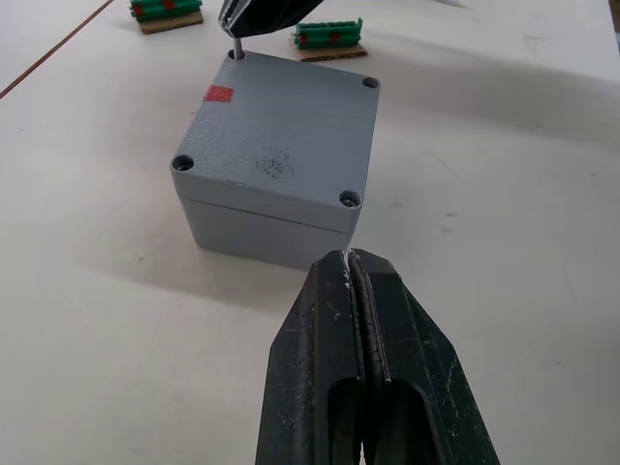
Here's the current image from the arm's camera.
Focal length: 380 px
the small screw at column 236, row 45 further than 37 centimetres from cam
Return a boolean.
false

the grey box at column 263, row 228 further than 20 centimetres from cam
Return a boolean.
false

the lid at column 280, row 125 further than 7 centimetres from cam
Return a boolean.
true

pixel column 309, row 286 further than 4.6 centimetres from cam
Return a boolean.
true

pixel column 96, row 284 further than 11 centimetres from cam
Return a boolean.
true

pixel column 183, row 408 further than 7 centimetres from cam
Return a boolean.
true

